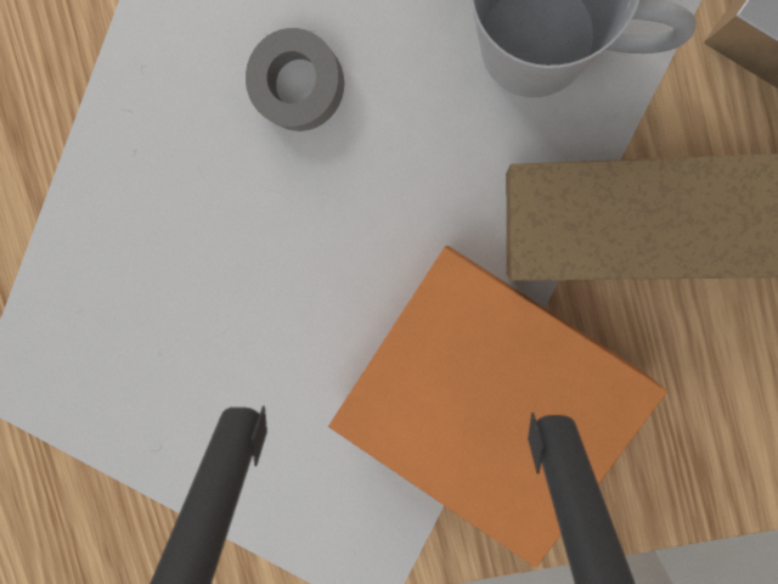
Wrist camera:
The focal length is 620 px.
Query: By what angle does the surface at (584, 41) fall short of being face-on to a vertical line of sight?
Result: approximately 0 degrees
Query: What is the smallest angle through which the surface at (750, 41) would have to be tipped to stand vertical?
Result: approximately 0 degrees
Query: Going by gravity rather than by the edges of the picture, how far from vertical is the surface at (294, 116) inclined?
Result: approximately 90 degrees
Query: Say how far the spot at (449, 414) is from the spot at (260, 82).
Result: approximately 237mm
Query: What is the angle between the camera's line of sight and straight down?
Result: approximately 10 degrees
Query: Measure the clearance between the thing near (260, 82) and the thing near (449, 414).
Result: approximately 114mm
